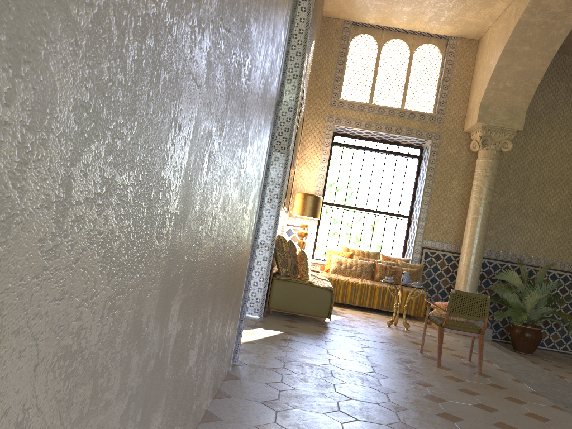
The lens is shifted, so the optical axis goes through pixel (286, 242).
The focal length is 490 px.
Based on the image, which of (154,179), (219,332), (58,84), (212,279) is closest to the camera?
(58,84)

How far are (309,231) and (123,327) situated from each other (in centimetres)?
1255

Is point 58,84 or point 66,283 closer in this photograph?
point 58,84

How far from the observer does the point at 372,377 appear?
628 cm

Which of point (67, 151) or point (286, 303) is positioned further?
point (286, 303)

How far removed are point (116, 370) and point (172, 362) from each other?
88 cm

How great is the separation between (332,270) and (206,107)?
11.2 meters

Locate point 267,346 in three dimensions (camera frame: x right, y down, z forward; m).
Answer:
(-0.26, 1.48, 7.01)

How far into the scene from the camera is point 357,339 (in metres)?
8.71

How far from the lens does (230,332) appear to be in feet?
16.3

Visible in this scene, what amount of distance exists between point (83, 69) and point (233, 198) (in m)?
2.57

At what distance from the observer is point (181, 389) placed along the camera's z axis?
300cm

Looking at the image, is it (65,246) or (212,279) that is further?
(212,279)

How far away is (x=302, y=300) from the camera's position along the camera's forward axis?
962cm

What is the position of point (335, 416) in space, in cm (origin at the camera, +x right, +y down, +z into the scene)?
(47, 163, 464)

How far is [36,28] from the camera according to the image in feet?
3.16

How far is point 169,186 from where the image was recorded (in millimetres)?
2030

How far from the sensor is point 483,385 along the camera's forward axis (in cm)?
686

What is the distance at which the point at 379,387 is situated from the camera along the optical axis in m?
5.86

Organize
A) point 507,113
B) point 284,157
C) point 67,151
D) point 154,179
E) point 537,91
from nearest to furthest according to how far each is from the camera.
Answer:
point 67,151 → point 154,179 → point 284,157 → point 507,113 → point 537,91

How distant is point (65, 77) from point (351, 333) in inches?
339

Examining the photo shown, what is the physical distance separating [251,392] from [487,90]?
1096 centimetres

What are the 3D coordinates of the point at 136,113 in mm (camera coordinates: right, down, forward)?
(-467, -401, 1545)
